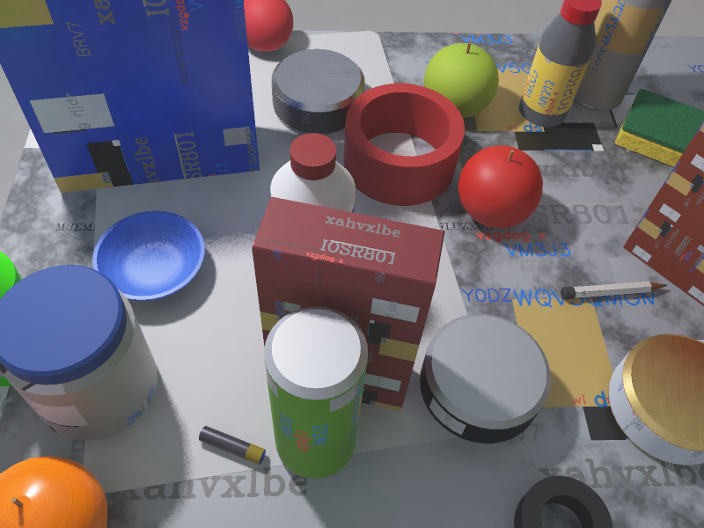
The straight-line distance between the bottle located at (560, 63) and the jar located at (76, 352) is 0.448 m.
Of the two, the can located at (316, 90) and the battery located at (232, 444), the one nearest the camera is the battery.
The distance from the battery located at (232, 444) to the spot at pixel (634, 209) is 0.389 m.
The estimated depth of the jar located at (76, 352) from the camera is 0.372 m.
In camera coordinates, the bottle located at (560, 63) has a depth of 0.577 m.
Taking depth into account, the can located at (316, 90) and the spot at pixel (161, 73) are 0.156 m apart.
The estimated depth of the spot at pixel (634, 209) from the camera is 0.582 m.
